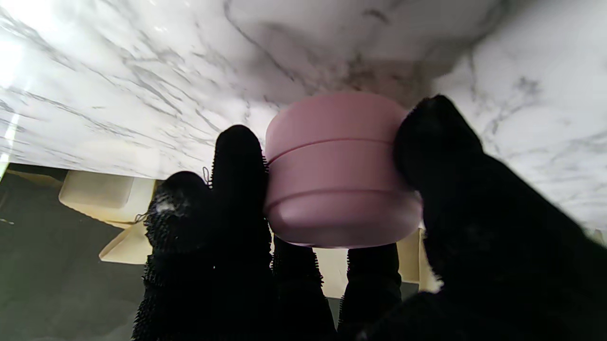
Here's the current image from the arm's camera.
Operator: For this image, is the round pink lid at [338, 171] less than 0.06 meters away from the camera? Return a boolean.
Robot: False
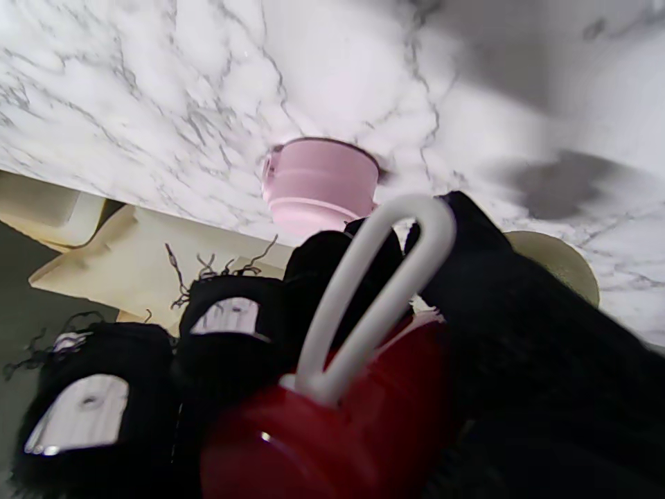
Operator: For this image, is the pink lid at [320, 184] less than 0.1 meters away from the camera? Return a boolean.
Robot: False
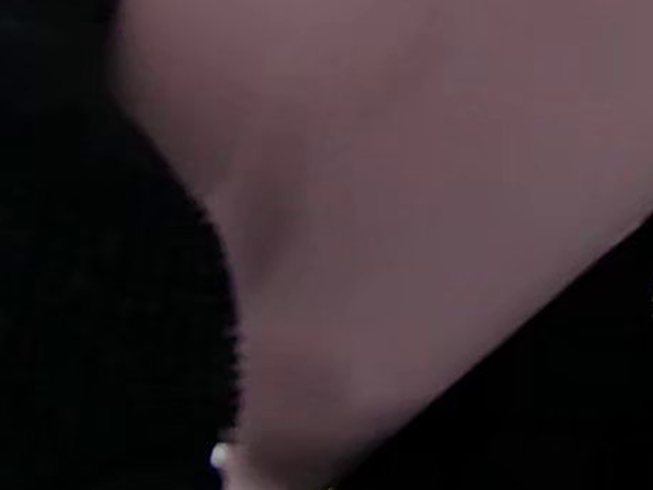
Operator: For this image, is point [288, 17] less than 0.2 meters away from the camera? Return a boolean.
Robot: True
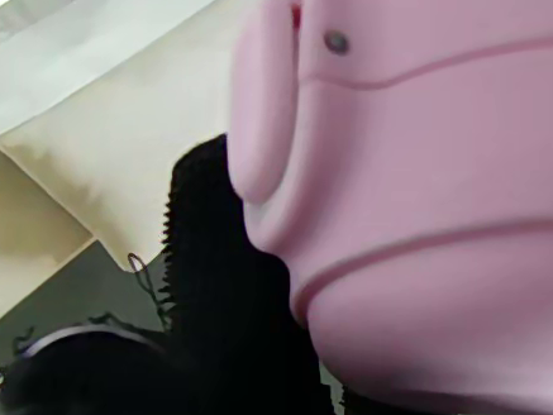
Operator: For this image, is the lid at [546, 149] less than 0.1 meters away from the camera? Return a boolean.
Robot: True
